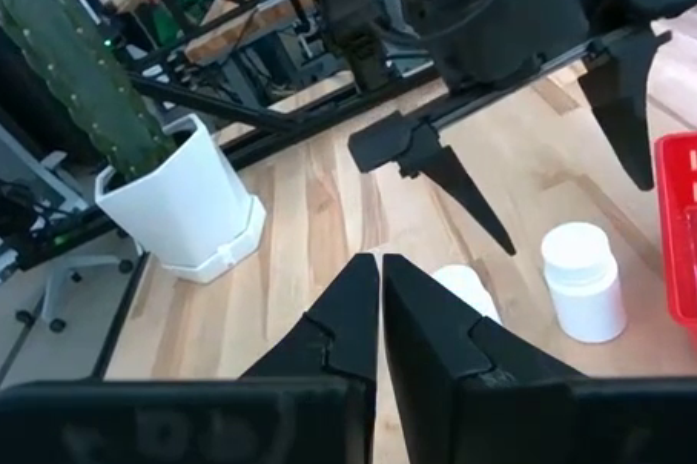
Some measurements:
Which is true of the cactus compared with the bottle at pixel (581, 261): it is farther from the camera, or it is closer to the camera?
A: closer
B: farther

B

Does the bottle exceed the width that fits between gripper fingers opened to 20 mm?
A: Yes
B: No

A

which direction does the cactus need to be dragged to reach the bottle, right or left?
A: right
B: left

A

